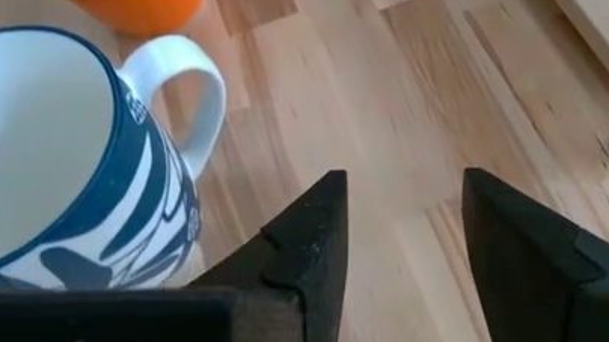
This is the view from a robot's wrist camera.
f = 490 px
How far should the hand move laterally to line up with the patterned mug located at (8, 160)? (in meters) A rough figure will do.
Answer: Left: 0.14 m
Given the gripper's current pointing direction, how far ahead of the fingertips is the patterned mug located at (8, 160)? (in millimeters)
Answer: 64 mm
